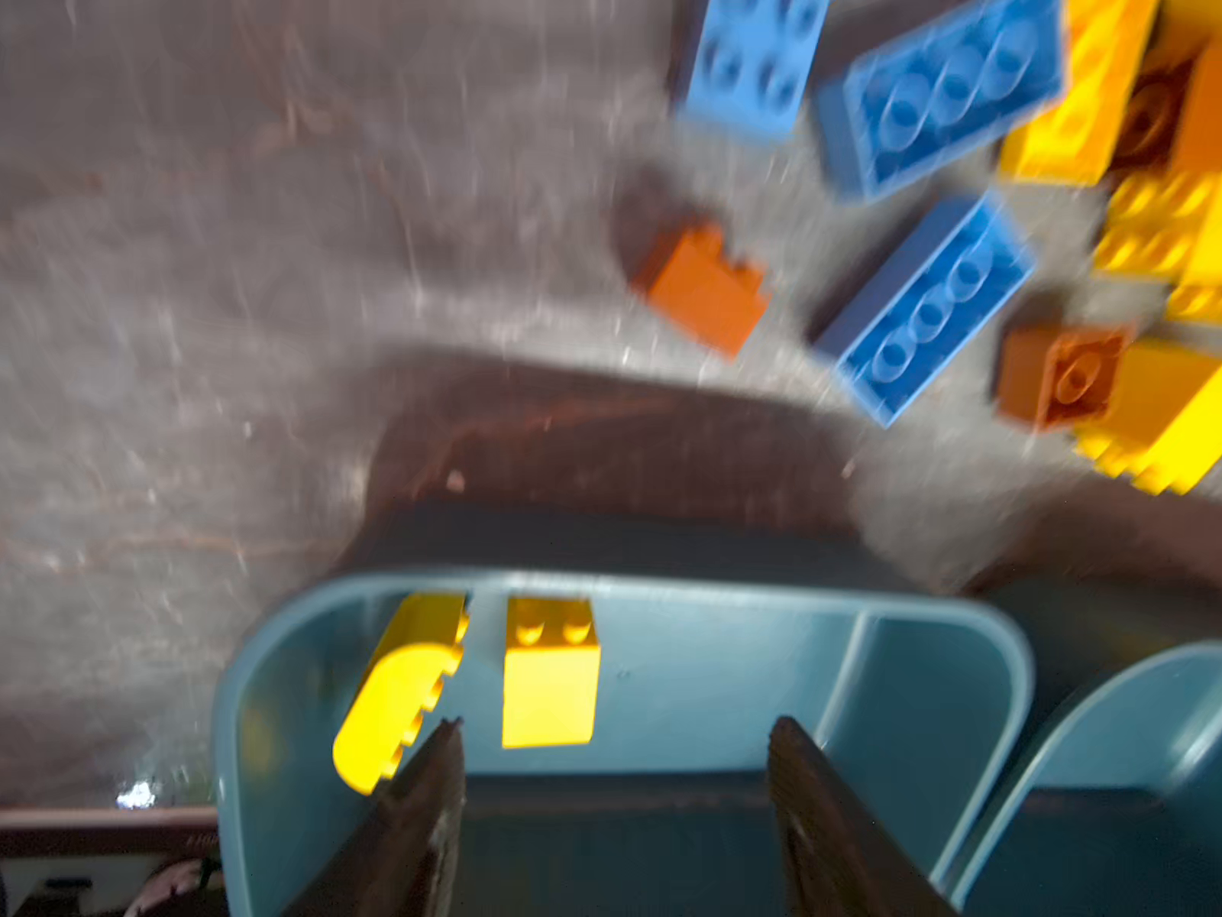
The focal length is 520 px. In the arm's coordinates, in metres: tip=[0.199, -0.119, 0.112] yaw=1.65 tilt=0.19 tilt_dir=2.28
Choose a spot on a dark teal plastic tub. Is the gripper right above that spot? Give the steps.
Dark teal plastic tub: at (724, 588)
Where the gripper would land: (568, 504)
Gap right in the picture: about 0.036 m
Gap up in the picture: about 0.002 m
Picture right, in the arm's axes = (cos(yaw), sin(yaw)) = (cos(1.65), sin(1.65)) = (-0.079, 0.997)
Picture up, in the arm's axes = (-sin(yaw), cos(yaw)) = (-0.997, -0.079)
Move = gap right * picture right + gap up * picture up = 0.036 * (-0.079, 0.997) + 0.002 * (-0.997, -0.079) = (-0.005, 0.036) m
New position = tip + move = (0.199, -0.119) + (-0.005, 0.036) = (0.194, -0.083) m
Distance to move = sqrt((-0.005)^2 + 0.036^2) = 0.036 m
Lined up (within 0.02 m)? 0.036 >= 0.02, so no
